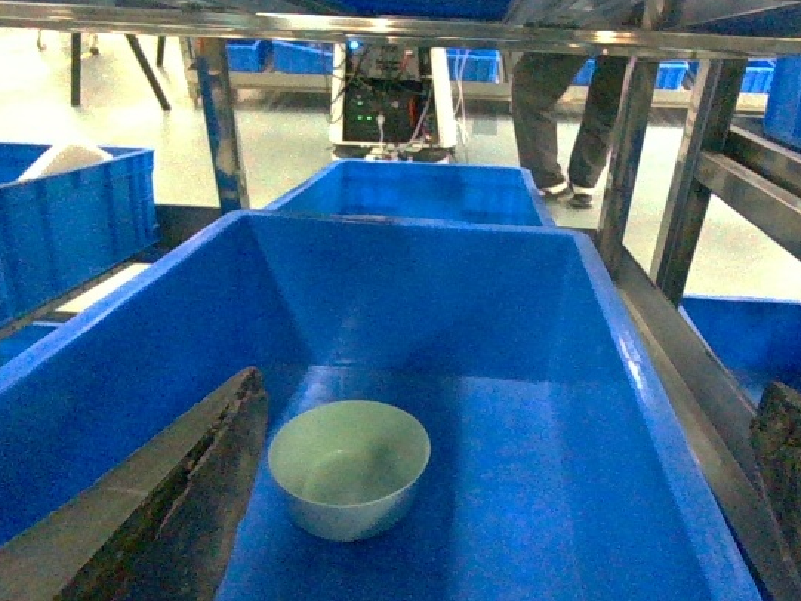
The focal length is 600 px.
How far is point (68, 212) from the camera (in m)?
0.806
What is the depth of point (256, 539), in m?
0.418
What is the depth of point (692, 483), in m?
0.255
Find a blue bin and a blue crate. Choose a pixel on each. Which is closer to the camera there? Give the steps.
Blue bin: pixel (564, 490), depth ≈ 47.8 cm
Blue crate: pixel (353, 187), depth ≈ 99.8 cm
Comparison: 47.8 < 99.8
Closer: blue bin
